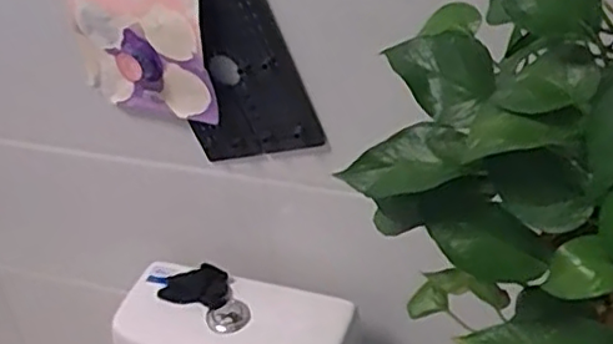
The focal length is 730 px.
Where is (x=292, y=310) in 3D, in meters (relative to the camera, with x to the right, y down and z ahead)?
(-0.020, 0.198, 1.043)

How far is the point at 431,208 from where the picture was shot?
0.50m

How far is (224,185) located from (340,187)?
0.601 feet

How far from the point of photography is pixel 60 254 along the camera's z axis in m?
1.33

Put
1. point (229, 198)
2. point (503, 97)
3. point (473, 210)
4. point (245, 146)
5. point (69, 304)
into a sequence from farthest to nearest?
point (69, 304)
point (229, 198)
point (245, 146)
point (473, 210)
point (503, 97)

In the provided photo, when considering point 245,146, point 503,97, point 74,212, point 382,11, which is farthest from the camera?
point 74,212

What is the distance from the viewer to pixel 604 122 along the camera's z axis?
39.8cm

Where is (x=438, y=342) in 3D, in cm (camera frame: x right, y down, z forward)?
(20.4, 26.3, 113.8)

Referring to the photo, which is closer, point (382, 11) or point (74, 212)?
point (382, 11)

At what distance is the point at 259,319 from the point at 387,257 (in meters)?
0.21

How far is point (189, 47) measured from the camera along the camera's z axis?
90.1 cm

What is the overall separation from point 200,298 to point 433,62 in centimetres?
65.5

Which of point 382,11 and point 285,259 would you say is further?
point 285,259

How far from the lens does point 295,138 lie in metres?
0.97

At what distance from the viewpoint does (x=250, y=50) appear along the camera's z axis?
892mm

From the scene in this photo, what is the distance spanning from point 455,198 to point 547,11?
13.6 cm

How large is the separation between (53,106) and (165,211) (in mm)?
240

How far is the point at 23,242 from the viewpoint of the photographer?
4.408ft

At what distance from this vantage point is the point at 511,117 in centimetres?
43.1

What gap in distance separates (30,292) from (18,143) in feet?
1.28

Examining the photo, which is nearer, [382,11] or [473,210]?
[473,210]

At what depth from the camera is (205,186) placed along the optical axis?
3.619ft

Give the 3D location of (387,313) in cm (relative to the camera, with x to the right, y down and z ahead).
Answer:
(12.4, 21.6, 112.4)
